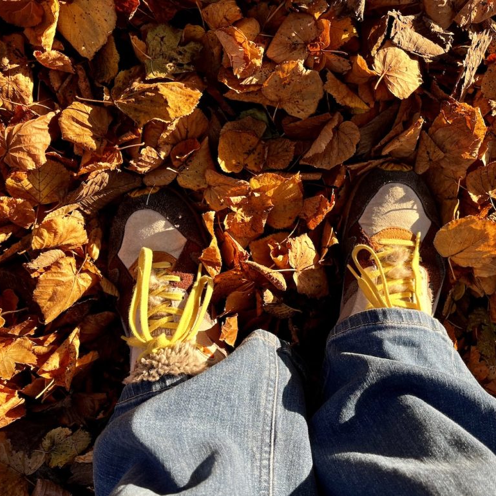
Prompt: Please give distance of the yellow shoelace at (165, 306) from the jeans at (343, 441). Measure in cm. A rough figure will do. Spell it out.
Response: Twenty-seven centimetres

